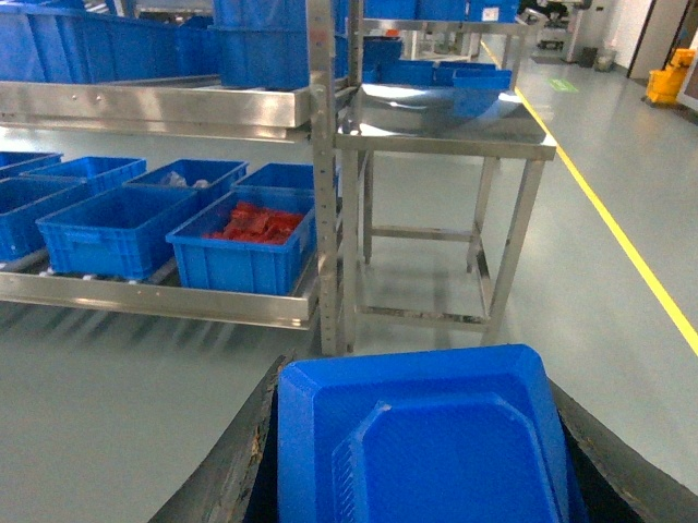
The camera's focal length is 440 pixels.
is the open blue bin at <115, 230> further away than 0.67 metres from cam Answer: yep
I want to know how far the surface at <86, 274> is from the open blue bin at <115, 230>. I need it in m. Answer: 0.21 metres
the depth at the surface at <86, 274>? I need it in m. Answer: 1.36 metres
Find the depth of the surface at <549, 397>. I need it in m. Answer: 0.08 metres
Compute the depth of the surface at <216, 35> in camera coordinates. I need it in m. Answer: 1.31 metres
